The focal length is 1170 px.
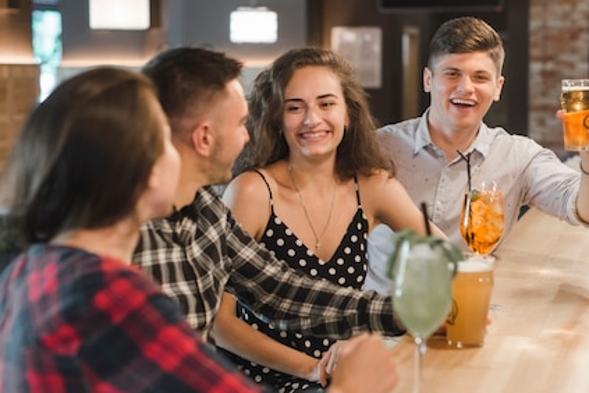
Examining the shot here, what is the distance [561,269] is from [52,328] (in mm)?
1863

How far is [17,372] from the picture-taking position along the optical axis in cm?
144

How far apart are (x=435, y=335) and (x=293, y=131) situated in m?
0.82

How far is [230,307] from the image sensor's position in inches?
103

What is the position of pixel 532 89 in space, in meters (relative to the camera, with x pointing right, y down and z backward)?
(2.27, -1.01, -11.13)

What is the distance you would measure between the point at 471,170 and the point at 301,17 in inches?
270

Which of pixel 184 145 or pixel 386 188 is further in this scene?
pixel 386 188

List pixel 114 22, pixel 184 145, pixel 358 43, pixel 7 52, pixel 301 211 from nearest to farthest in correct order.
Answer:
pixel 184 145 → pixel 301 211 → pixel 7 52 → pixel 114 22 → pixel 358 43

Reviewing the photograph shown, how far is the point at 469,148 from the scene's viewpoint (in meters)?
3.57

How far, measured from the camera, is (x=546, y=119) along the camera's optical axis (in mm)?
11107

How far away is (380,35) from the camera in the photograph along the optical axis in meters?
10.6

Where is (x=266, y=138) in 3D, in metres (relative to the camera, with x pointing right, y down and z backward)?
(-0.07, -0.14, -2.91)

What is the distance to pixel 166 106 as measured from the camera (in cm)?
215

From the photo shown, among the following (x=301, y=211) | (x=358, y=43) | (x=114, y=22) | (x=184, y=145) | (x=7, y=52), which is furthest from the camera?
(x=358, y=43)

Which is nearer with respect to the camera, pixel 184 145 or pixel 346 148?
pixel 184 145

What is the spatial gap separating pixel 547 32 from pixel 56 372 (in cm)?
1015

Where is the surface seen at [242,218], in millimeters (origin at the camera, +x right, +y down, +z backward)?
(-124, 52, -2823)

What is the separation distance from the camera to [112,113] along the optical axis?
151cm

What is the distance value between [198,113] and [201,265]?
29cm

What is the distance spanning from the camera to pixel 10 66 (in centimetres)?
669

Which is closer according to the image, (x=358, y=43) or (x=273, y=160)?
(x=273, y=160)

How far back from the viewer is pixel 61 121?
1.50 metres

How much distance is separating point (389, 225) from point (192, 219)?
0.93 m
